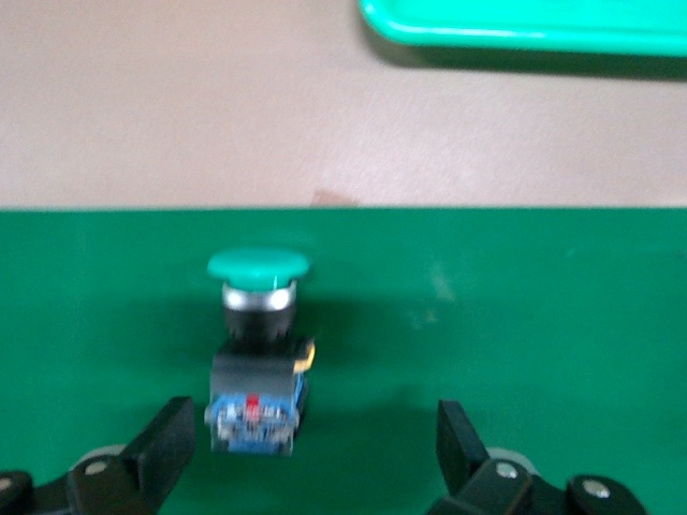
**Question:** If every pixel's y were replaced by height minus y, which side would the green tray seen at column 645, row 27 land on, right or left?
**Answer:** Right.

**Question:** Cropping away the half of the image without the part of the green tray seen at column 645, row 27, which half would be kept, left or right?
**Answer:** Right.

